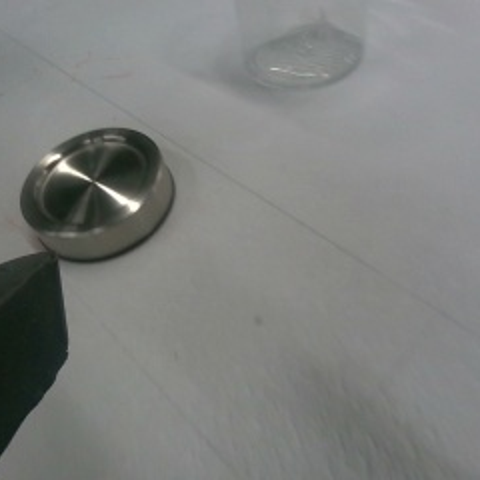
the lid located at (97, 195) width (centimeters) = 6.8
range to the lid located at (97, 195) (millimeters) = 205
